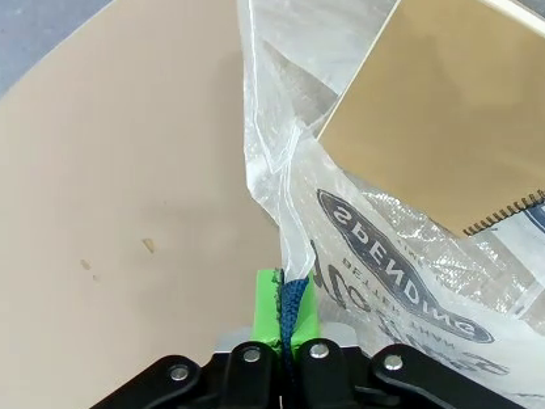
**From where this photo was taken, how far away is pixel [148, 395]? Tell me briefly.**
Its depth is about 97mm.

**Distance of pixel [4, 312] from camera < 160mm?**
no

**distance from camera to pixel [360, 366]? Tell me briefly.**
About 108mm.

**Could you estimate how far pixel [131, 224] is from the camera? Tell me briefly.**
Estimated at 372mm.

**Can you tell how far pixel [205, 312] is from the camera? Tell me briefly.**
About 368mm.

